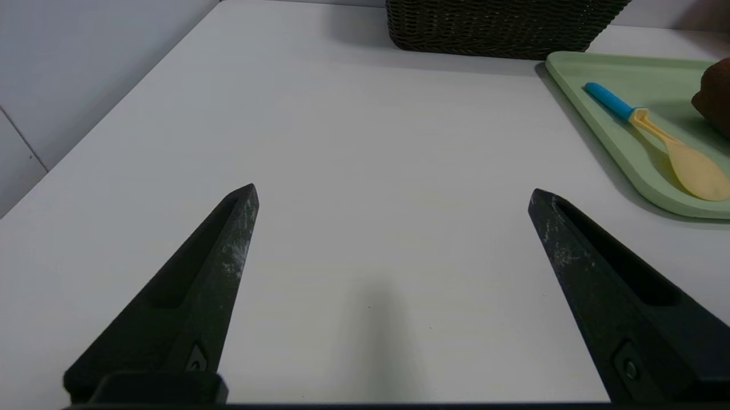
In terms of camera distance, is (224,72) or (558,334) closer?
(558,334)

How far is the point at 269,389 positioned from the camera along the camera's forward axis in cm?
16.3

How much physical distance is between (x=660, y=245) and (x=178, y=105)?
389 millimetres

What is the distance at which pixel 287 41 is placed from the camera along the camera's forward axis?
1.453 feet

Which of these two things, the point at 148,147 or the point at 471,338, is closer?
the point at 471,338

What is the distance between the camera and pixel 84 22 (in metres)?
0.299

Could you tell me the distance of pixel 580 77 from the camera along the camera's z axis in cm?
40.6

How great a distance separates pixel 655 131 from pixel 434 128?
0.617 feet

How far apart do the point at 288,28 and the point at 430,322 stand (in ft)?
1.415

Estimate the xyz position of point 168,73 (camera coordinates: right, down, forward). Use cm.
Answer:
(-19.9, -13.6, 37.0)

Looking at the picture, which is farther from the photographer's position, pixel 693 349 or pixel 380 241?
pixel 380 241

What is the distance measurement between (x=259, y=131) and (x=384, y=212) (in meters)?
0.134

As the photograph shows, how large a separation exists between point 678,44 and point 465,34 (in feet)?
1.130

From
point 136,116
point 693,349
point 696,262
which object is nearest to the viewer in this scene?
point 693,349

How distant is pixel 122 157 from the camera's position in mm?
272

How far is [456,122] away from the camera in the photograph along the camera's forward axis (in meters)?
0.330

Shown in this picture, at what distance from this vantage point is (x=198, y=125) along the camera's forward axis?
1.006ft

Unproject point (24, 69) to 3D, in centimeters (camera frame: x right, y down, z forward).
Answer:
(-23.5, -9.6, 25.2)

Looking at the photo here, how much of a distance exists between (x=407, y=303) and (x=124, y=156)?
0.235 meters

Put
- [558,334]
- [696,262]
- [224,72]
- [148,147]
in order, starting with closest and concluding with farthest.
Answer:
[558,334] < [696,262] < [148,147] < [224,72]

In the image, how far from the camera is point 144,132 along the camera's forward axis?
296 mm

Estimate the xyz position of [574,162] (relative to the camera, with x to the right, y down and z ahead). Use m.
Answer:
(0.170, -0.037, 0.297)

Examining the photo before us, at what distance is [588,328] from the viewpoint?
0.092 metres
